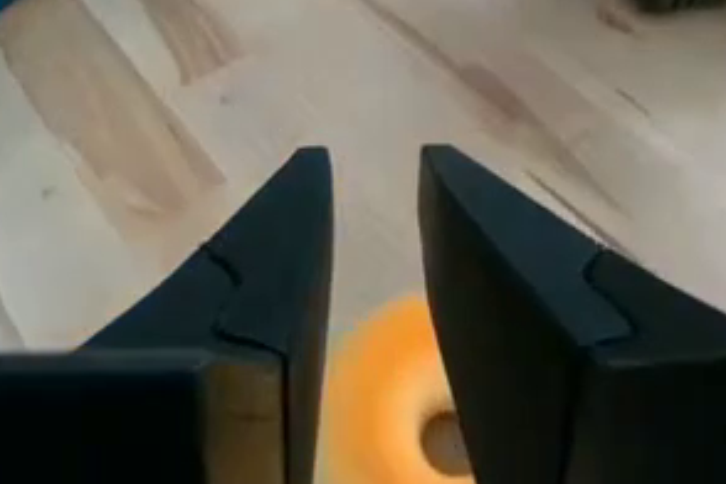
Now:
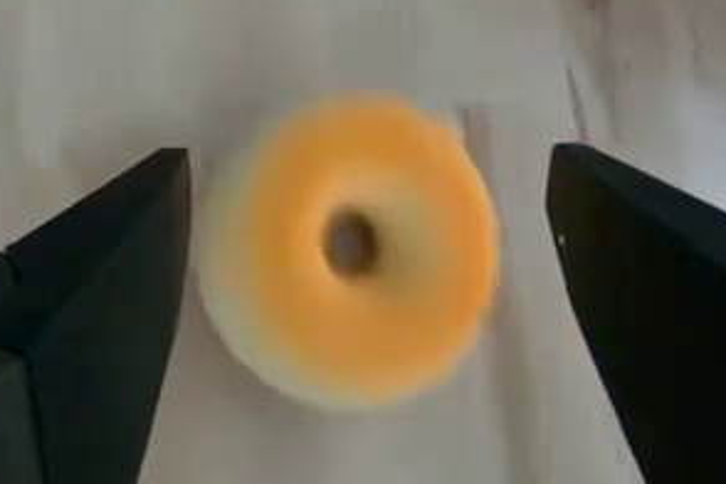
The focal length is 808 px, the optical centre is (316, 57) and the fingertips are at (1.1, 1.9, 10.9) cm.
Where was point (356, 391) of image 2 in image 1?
out of view
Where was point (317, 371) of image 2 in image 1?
out of view
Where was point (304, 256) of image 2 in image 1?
[423, 475]
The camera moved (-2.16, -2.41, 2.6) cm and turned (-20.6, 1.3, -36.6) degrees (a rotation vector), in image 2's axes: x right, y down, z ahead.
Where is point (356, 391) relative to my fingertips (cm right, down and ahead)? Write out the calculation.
Match in image 1: out of view, so can't triangulate
Depth by eye ~ 19.9 cm
Right of the camera = (x - centre x) * depth / focal length = (356 - 316) * 19.9 / 808 = 1.0 cm
Down from the camera = (y - centre y) * depth / focal length = (391 - 57) * 19.9 / 808 = 8.2 cm
Offset = (right, down, depth) - fingertips = (1.0, 8.2, 19.9) - (1.1, 1.9, 10.9) = (-0.1, 6.3, 9.0) cm
If I closed now, would that point be between the fingertips? no
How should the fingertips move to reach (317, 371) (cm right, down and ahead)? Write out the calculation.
Match in image 1: out of view, so can't triangulate
Depth by eye ~ 19.7 cm
Right of the camera = (x - centre x) * depth / focal length = (317 - 316) * 19.7 / 808 = 0.0 cm
Down from the camera = (y - centre y) * depth / focal length = (371 - 57) * 19.7 / 808 = 7.7 cm
Offset = (right, down, depth) - fingertips = (0.0, 7.7, 19.7) - (1.1, 1.9, 10.9) = (-1.1, 5.8, 8.8) cm
If I closed now, would that point be between the fingertips? no
